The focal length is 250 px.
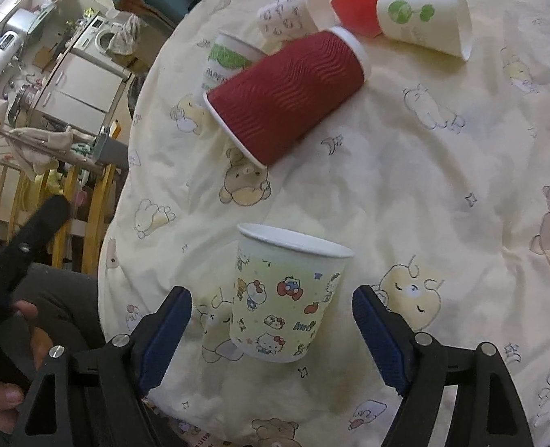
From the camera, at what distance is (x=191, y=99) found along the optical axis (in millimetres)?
288

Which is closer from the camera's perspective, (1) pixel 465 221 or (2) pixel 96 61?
(1) pixel 465 221

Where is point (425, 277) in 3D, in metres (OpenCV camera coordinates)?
(0.097, 0.035, 0.138)

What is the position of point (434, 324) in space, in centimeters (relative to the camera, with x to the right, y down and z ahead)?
(10.1, 6.3, 12.5)

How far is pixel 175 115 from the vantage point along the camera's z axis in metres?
0.288

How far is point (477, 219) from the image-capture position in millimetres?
133

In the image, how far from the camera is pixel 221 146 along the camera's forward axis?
257 millimetres

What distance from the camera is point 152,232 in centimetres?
26.3

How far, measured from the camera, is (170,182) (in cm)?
28.2

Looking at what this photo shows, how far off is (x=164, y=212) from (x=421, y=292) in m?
0.267

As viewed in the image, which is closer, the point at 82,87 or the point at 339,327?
the point at 339,327

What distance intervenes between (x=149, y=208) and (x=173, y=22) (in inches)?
18.23

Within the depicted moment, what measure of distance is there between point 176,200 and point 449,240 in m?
0.274

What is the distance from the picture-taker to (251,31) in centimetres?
27.6

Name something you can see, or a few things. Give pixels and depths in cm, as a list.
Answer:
- pale yellow cartoon-print paper cup (286,299): 12.0 cm

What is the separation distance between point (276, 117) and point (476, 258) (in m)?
0.177

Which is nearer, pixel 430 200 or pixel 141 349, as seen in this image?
pixel 141 349

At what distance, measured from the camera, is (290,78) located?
163 millimetres
